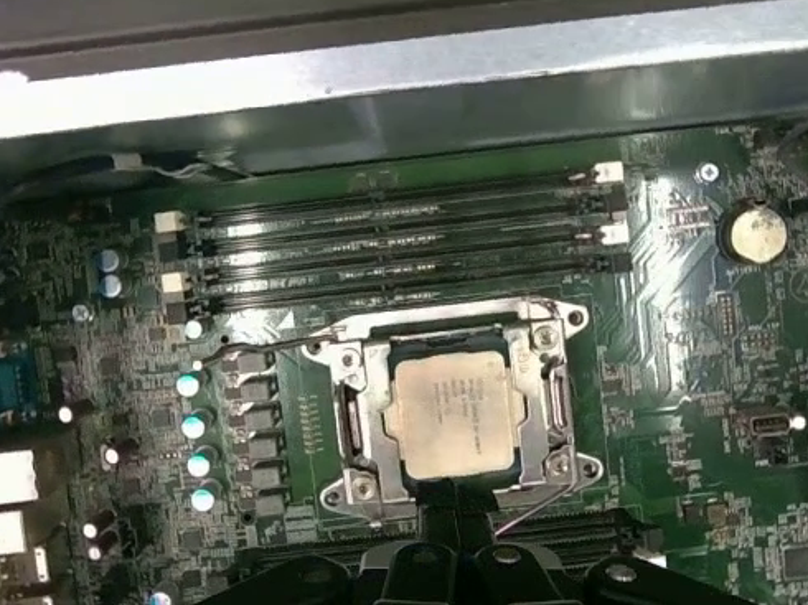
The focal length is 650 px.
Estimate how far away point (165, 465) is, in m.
0.241
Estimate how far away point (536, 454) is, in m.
0.234
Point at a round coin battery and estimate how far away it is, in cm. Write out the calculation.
Position in the image: (747, 233)
Edges: (718, 232), (787, 232)
Apparent size = 787 - 718 = 69 px
Real size ≈ 2.4 cm
Depth = focal length * real size / apparent size = 650 * 2.4 / 69 = 22.6 cm
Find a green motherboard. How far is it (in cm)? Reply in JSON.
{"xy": [681, 399], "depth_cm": 24.0}
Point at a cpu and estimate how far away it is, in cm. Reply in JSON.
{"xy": [455, 412], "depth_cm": 23.2}
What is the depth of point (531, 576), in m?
0.106
